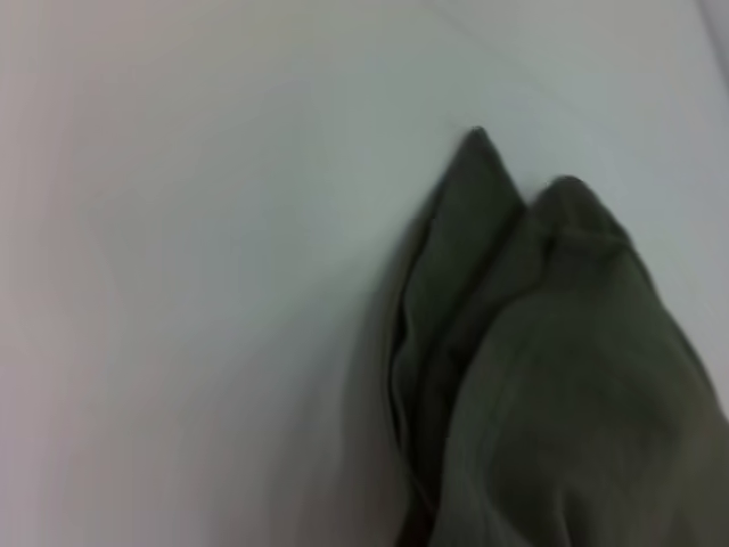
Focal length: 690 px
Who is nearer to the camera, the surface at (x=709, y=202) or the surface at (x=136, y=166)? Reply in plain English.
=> That would be the surface at (x=136, y=166).
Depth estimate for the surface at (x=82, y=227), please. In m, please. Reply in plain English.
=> About 0.185 m from the camera.
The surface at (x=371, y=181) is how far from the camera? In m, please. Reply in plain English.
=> 0.283 m or so.
